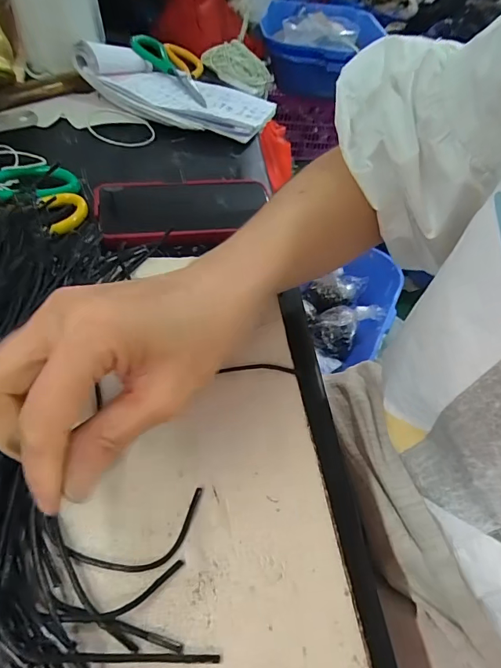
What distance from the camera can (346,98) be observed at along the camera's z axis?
11.18 inches

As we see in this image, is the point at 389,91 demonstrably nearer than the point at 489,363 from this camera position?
No

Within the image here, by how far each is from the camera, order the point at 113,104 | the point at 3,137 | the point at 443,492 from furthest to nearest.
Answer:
the point at 113,104
the point at 3,137
the point at 443,492

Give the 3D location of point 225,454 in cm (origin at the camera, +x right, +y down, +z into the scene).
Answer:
(-1.4, 6.6, 23.8)

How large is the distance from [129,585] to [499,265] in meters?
0.231

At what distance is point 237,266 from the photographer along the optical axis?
214mm

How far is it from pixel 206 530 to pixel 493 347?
0.172 m

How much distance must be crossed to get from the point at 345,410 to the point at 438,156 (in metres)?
0.223

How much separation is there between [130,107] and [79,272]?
30.2 cm

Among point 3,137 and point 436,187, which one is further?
point 3,137

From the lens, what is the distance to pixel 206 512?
0.217m

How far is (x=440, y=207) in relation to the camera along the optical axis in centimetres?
26.6

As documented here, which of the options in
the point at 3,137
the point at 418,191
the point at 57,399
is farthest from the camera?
the point at 3,137

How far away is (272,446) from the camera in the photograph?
245 millimetres

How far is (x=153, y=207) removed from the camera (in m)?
0.435

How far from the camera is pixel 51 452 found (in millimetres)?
161

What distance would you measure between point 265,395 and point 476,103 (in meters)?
0.201

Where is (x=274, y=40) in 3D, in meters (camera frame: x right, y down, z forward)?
(0.103, -1.260, 1.846)

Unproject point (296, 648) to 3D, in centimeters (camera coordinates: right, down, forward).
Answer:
(2.0, 13.5, 18.5)

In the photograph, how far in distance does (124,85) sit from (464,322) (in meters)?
0.488

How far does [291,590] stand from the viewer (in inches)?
7.83

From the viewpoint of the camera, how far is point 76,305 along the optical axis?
6.87 inches

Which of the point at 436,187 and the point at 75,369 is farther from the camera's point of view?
the point at 436,187
